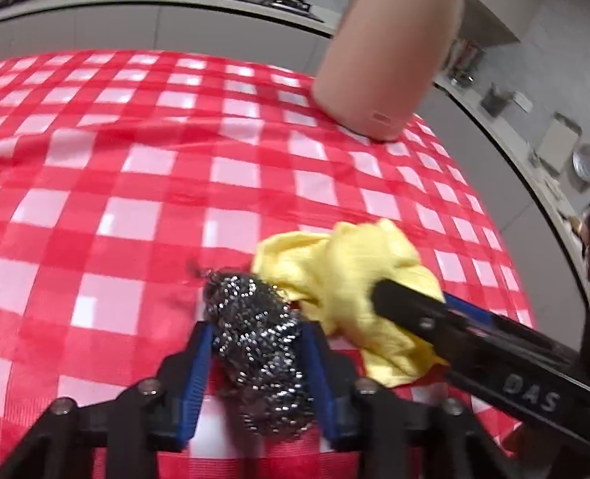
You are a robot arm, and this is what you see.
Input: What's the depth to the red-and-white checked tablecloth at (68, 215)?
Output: Approx. 0.140 meters.
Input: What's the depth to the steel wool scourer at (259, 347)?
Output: Approx. 0.110 meters.
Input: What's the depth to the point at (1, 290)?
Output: Approx. 0.097 meters.
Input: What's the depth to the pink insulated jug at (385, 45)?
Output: Approx. 0.242 meters.
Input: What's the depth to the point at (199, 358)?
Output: Approx. 0.091 meters.
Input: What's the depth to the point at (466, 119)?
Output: Approx. 1.392 meters.
